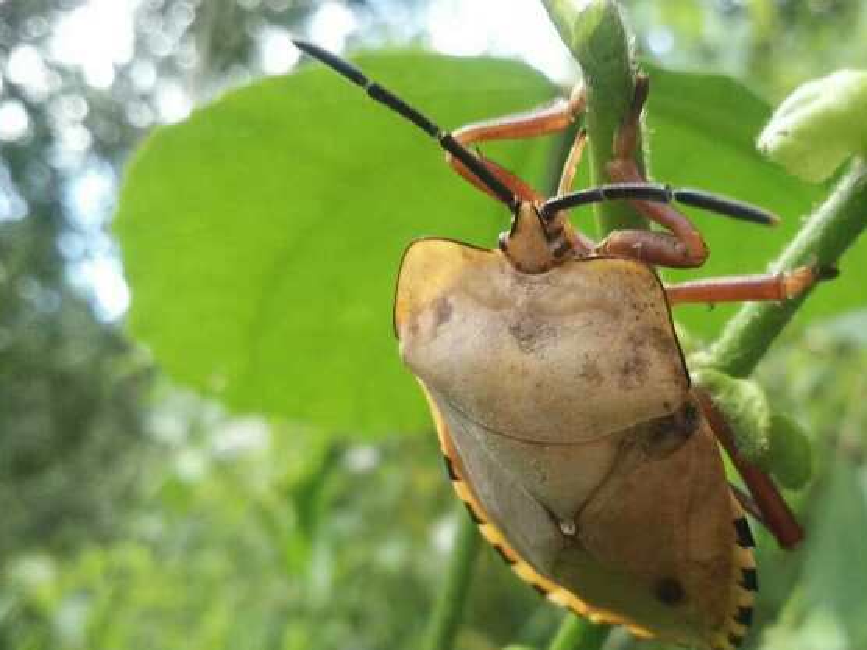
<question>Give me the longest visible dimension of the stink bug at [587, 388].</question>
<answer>Around 4.0 cm long.</answer>
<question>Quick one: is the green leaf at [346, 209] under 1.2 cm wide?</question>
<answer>No</answer>
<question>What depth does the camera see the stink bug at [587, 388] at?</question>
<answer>10.3 cm, roughly.</answer>
